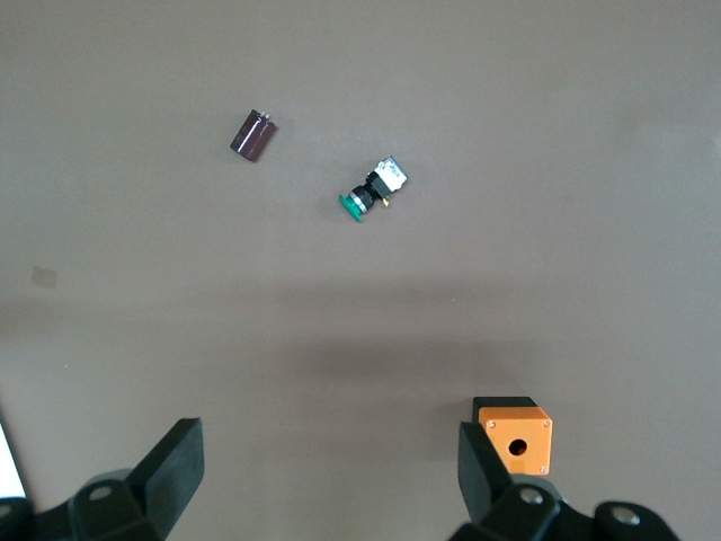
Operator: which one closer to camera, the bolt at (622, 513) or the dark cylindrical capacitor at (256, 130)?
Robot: bolt
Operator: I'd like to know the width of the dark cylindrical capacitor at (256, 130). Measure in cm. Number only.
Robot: 3.1
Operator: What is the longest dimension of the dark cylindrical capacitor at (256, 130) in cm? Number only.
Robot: 5.4
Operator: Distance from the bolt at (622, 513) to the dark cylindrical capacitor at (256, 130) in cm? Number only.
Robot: 48.7
